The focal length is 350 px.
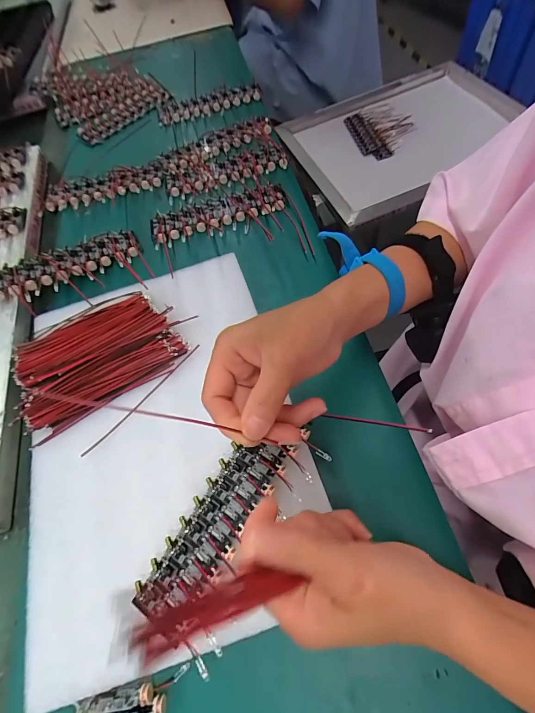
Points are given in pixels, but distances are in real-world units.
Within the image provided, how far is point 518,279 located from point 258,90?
0.503 meters

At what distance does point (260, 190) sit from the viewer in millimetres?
412

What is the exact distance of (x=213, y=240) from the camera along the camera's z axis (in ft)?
1.259

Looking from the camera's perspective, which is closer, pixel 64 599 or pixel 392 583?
pixel 392 583

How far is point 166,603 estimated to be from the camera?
0.223 meters

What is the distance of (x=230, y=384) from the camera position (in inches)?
7.95

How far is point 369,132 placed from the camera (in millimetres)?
856

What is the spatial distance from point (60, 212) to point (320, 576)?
495mm

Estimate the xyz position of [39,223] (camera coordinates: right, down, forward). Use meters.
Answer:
(-0.289, -0.169, 0.438)

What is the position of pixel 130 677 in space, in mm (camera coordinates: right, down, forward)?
(-84, 197, 212)

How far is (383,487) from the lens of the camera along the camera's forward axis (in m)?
0.254

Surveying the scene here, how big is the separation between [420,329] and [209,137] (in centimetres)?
40.3

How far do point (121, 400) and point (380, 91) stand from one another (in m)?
1.049

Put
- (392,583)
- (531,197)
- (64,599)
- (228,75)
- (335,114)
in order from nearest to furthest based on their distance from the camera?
(392,583), (531,197), (64,599), (228,75), (335,114)

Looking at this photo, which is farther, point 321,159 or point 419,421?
point 321,159

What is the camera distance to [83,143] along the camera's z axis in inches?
20.58

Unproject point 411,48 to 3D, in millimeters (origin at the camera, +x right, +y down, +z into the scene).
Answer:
(867, -1853, 2078)

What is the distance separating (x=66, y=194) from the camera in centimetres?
46.4

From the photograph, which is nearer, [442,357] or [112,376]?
[442,357]

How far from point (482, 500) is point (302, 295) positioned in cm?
23.0

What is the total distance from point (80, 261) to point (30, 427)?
0.193 metres

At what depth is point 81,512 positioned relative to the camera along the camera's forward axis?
0.851 feet

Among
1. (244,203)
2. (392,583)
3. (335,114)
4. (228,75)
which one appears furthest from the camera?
(335,114)
